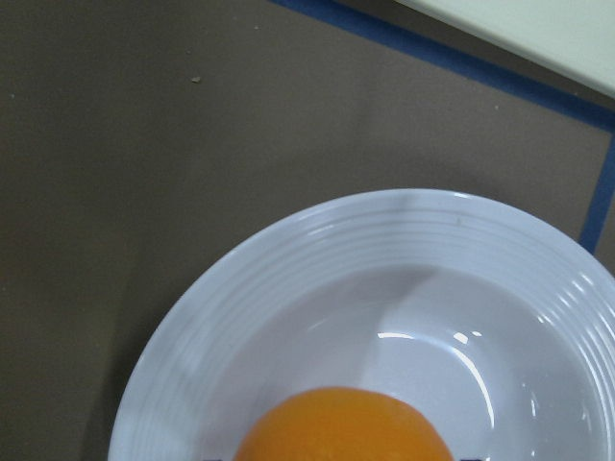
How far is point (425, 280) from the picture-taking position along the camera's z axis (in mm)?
172

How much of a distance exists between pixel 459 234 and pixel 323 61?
92mm

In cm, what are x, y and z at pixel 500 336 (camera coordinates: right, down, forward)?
(8.0, 4.3, 18.6)

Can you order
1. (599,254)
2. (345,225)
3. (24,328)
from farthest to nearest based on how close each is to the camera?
(599,254), (24,328), (345,225)

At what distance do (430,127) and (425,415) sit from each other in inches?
4.95

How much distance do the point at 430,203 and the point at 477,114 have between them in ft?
0.210

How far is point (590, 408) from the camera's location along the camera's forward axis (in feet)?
0.587

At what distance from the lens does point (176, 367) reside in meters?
0.156

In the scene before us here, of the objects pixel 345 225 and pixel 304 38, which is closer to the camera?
pixel 345 225

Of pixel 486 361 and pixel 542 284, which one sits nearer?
pixel 542 284

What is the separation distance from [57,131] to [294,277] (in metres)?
0.115

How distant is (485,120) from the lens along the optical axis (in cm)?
19.8

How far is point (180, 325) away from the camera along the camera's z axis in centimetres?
15.4

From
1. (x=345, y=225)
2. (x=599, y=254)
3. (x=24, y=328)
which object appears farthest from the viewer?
(x=599, y=254)

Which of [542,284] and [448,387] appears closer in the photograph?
[542,284]

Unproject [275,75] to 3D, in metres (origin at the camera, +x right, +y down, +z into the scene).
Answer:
(-0.014, -0.066, 0.188)

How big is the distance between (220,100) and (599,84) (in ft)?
0.535

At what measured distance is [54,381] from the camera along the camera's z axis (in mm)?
183

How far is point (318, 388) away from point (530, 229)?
0.105m

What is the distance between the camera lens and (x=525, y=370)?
189 millimetres

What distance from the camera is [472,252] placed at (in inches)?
6.54

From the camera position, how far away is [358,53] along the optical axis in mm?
191

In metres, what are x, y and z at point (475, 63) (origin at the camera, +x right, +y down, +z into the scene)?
(0.074, -0.074, 0.196)
